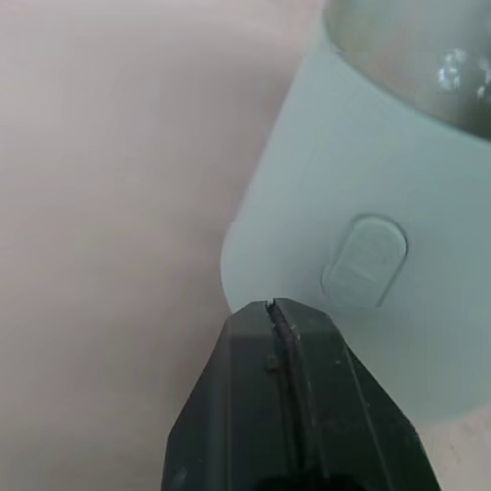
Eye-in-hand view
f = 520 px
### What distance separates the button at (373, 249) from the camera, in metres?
0.088 m

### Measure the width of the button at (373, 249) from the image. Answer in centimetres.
1.0 cm

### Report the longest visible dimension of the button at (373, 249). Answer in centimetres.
1.7 cm

